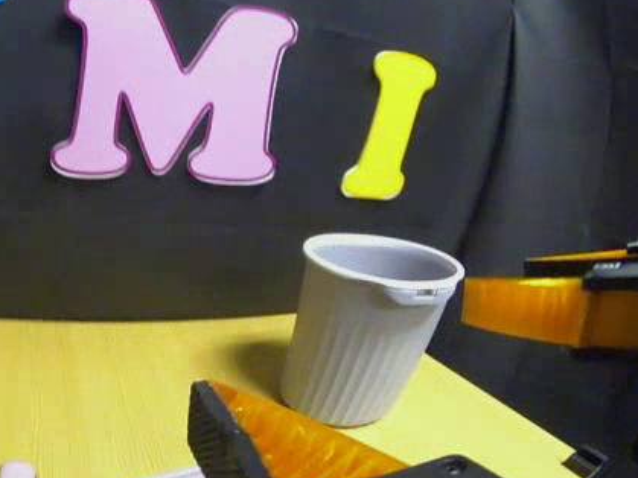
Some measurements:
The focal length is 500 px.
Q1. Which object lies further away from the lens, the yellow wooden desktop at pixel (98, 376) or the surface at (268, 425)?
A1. yellow wooden desktop at pixel (98, 376)

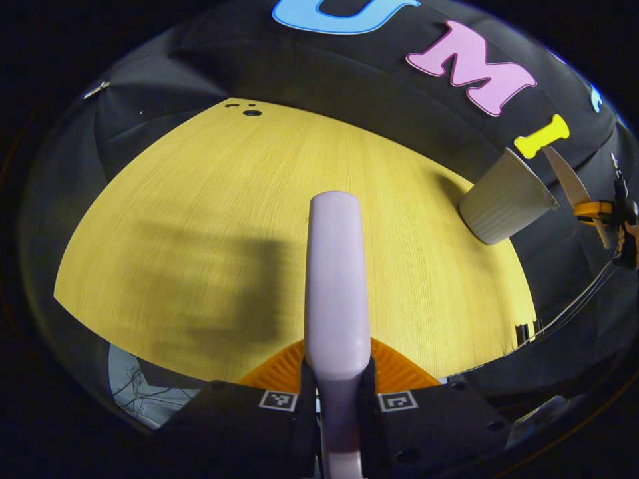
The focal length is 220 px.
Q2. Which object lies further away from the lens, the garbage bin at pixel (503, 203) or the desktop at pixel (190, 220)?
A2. garbage bin

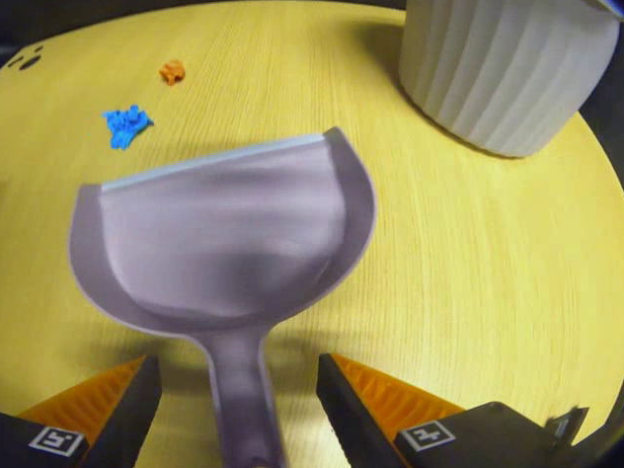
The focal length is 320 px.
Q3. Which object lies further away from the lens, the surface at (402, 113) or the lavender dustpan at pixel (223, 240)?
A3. surface at (402, 113)

